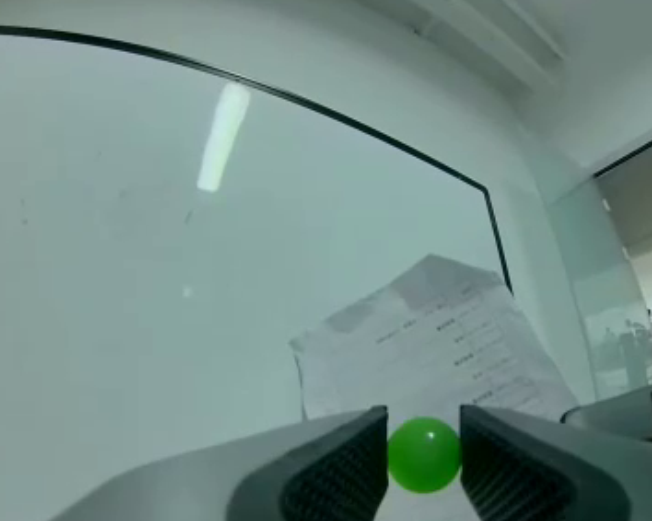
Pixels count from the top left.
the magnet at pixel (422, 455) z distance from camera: 9.1 cm.
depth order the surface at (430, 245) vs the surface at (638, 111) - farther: The surface at (638, 111).
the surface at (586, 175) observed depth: 123.5 cm.
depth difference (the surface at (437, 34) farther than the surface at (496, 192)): 49.8 cm.
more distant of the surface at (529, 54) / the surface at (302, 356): The surface at (529, 54).
